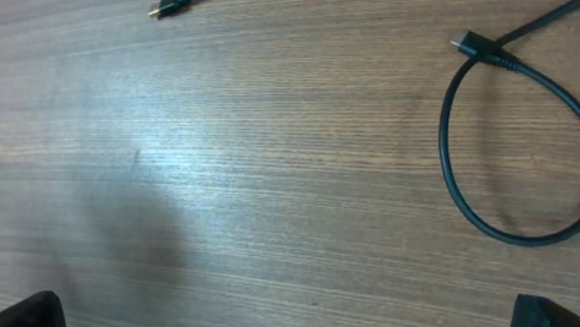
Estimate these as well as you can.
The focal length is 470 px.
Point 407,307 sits 31 centimetres from the camera.
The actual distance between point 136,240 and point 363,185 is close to 19 centimetres.
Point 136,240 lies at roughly 38 centimetres from the camera.
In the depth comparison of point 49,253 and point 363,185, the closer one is point 363,185.
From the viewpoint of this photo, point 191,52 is 39 centimetres away.
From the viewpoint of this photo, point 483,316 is 29 centimetres away.
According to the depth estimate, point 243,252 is 35 centimetres from the camera.
